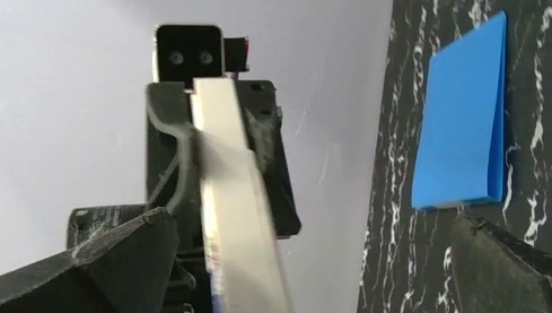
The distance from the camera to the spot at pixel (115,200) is 0.757 m.
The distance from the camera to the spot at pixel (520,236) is 0.468 m.
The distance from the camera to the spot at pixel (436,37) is 0.700 m.
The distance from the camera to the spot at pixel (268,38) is 0.829 m.
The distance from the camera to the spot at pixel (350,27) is 0.865 m.
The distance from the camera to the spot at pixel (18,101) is 0.737 m.
